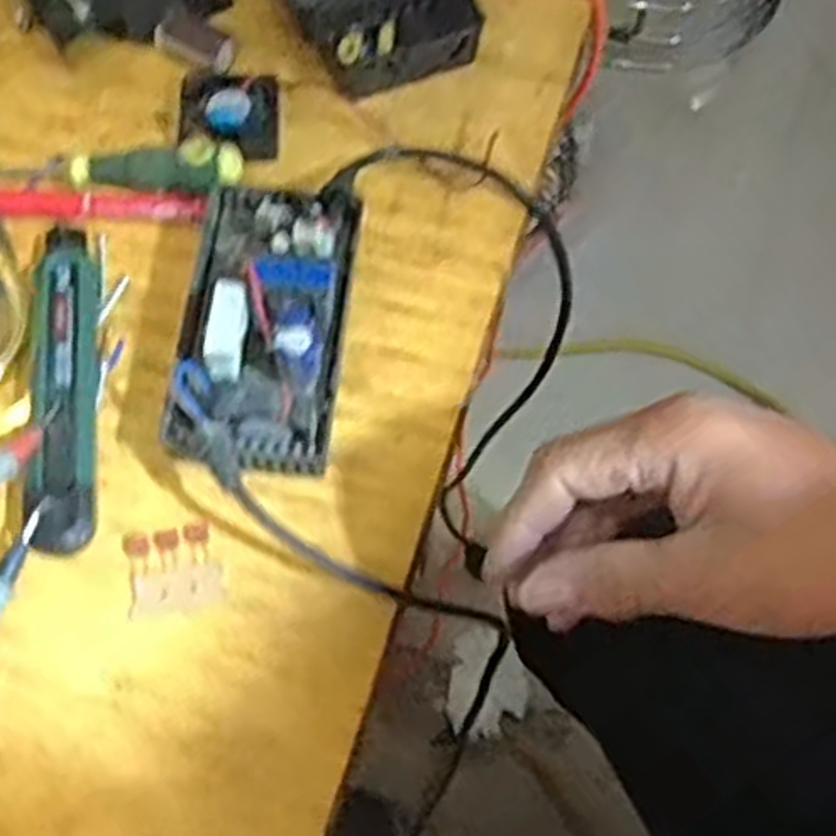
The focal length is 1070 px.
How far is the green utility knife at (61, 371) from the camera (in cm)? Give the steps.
Opposite edges: (67, 229), (56, 557)
Physical span across the line of sight ≈ 14.6 cm
Apparent span = √((67 - 56)² + (557 - 229)²) = 328 px
Depth = focal length · physical span / apparent span = 1070 · 14.6 / 328 = 47.6 cm
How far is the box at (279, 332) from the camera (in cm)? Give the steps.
Opposite edges: (283, 190), (245, 470)
Physical span across the line of sight ≈ 12.2 cm
Apparent span = √((283 - 245)² + (470 - 190)²) = 283 px
Depth = focal length · physical span / apparent span = 1070 · 12.2 / 283 = 46.1 cm
